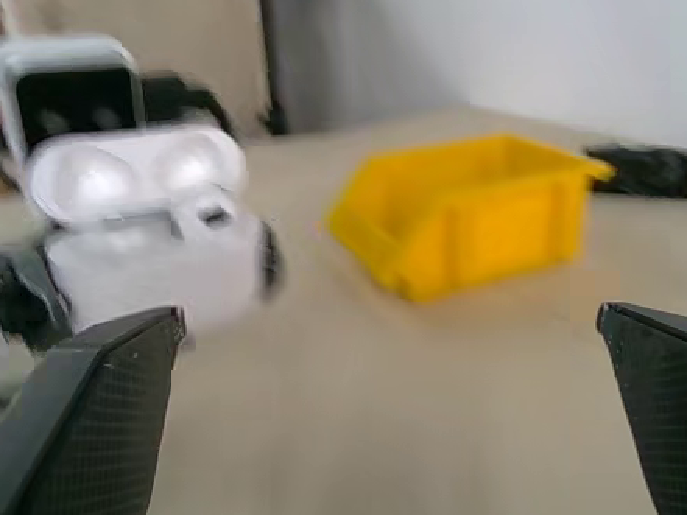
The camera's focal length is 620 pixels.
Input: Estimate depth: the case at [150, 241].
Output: 6.4 inches
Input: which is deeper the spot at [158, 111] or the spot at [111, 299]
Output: the spot at [158, 111]
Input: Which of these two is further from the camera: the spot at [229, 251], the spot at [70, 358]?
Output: the spot at [229, 251]
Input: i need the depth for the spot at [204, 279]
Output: 6.6 inches
